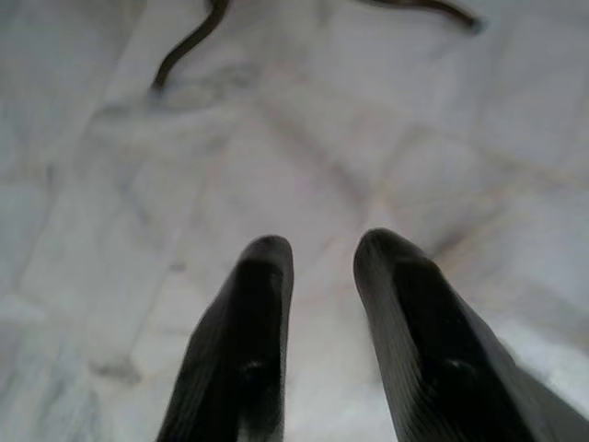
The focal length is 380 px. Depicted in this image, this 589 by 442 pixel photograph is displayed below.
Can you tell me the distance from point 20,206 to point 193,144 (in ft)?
1.50

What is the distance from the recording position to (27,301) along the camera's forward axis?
850mm

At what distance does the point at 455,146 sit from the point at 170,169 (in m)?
0.60

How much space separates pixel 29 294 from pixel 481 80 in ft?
3.65

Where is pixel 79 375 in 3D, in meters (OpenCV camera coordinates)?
(-0.483, 0.330, 0.812)

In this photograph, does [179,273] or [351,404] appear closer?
[351,404]

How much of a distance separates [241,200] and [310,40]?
0.38 m

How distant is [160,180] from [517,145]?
75.7 centimetres

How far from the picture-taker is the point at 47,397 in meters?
0.82

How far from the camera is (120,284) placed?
2.648 ft

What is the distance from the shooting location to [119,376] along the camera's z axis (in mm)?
794

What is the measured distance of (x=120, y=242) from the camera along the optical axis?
815 millimetres

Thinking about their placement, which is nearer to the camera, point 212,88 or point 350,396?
point 350,396

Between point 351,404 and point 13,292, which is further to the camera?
point 13,292

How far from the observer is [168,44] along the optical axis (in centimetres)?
83.5

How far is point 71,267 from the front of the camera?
0.83m

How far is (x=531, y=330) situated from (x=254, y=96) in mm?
687

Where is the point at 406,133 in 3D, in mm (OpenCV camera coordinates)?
(220, -189, 767)

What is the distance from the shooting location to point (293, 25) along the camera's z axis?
0.81m

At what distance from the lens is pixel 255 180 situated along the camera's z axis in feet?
2.56

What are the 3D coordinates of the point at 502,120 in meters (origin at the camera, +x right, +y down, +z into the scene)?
(0.423, -0.219, 0.774)
